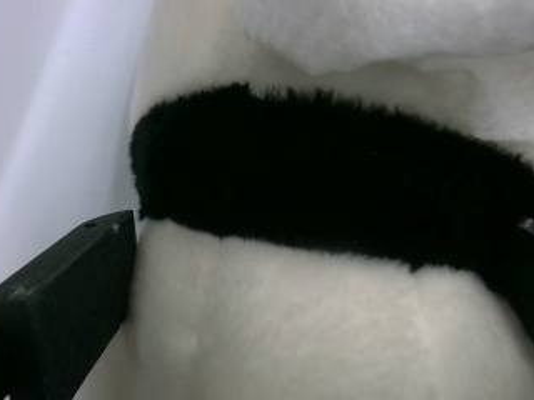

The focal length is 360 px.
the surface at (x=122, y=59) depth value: 0.20 m
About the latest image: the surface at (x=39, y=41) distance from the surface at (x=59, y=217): 0.10 m
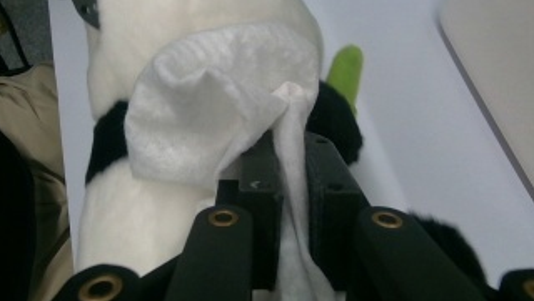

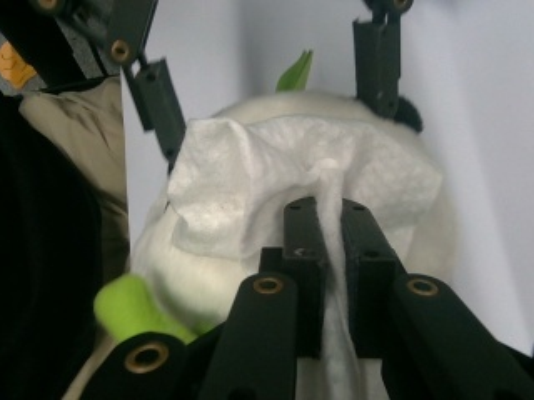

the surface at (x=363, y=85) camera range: 0.16 m
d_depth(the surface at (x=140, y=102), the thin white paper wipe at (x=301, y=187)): 0.04 m
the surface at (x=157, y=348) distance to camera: 0.06 m
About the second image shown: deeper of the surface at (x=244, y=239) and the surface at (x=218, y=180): the surface at (x=218, y=180)
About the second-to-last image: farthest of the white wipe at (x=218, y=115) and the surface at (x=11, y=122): the surface at (x=11, y=122)
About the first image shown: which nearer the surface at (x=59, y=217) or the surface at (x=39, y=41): the surface at (x=59, y=217)
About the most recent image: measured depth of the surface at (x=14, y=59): 1.11 m
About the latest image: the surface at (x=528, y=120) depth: 0.22 m
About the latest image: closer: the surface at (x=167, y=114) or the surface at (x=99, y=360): the surface at (x=167, y=114)
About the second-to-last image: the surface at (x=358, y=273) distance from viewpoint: 0.07 m
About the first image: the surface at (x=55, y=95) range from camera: 0.19 m
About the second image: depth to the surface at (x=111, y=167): 0.12 m
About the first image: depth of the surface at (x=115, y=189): 0.18 m
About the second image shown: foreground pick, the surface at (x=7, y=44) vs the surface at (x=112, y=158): the surface at (x=112, y=158)
